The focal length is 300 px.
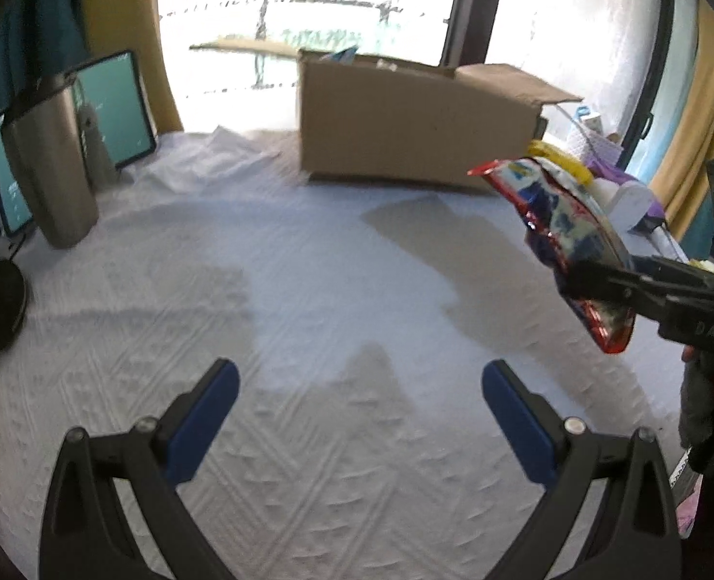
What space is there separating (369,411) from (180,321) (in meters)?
0.131

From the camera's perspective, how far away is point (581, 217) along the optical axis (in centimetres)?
13.0

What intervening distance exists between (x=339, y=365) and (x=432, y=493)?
0.300 feet

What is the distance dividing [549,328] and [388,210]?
18.1cm

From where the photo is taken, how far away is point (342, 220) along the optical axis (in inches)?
10.14

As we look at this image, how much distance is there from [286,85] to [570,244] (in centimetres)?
187.7

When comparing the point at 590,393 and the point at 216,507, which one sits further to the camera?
the point at 590,393

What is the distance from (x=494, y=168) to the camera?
0.148 m

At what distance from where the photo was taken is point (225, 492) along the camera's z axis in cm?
11.1

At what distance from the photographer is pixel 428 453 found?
0.460ft

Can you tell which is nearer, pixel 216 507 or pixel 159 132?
pixel 216 507

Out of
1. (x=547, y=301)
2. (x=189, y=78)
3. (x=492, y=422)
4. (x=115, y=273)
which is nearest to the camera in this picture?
(x=492, y=422)

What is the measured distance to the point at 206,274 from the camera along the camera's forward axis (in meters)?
0.198

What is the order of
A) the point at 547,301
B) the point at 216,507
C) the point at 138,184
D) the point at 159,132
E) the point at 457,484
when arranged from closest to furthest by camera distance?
the point at 216,507 < the point at 457,484 < the point at 547,301 < the point at 138,184 < the point at 159,132

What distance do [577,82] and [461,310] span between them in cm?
119.3

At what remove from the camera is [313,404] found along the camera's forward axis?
0.152 meters

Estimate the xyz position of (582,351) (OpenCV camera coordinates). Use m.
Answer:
(0.189, 0.054, 0.194)

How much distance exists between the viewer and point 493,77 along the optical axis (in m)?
0.339

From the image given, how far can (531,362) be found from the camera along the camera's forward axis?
7.30 inches

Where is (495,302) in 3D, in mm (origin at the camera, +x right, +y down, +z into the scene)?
(110, 10, 219)

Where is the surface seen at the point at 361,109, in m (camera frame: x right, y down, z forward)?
(0.004, -0.160, 0.230)

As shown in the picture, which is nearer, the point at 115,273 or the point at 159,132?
the point at 115,273

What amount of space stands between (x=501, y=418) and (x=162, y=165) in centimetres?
39.9
